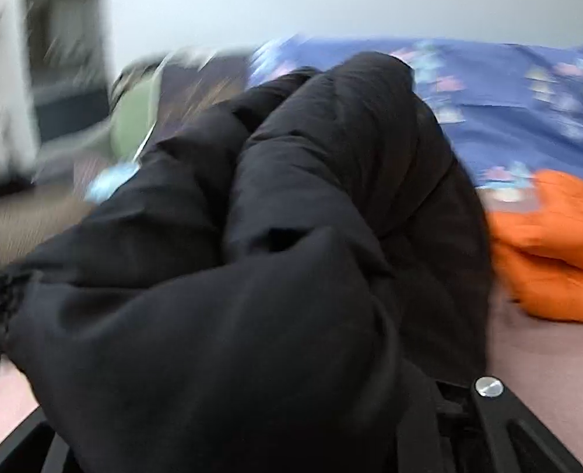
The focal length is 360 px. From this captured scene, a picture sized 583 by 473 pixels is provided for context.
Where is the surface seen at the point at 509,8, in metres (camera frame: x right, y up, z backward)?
(0.779, 0.777, -0.892)

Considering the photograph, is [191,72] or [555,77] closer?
[555,77]

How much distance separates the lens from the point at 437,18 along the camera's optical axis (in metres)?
1.000

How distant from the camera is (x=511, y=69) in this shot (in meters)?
0.883

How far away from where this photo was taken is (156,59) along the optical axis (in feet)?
4.394

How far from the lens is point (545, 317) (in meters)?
0.317

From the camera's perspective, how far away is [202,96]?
127.3 cm

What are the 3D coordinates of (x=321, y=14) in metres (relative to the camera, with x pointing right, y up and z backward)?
(0.115, 0.811, -1.134)

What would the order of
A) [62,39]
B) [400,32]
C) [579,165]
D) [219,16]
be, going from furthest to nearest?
1. [62,39]
2. [219,16]
3. [400,32]
4. [579,165]

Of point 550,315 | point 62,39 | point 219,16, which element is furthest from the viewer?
point 62,39

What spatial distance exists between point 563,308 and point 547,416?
13.5 centimetres

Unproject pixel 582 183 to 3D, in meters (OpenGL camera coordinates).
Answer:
(0.455, 0.070, -0.418)

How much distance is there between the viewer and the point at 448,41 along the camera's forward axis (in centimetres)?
94.9

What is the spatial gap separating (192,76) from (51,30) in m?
2.787

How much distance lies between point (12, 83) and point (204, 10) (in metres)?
2.082

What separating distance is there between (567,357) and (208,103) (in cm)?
132.4

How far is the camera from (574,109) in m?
0.807

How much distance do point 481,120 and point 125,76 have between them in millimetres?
1477

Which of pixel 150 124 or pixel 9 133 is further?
pixel 9 133

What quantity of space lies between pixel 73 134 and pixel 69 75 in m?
0.875

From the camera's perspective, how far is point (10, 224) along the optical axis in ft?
1.414

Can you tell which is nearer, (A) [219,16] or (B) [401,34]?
(B) [401,34]

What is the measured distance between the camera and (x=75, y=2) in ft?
8.582
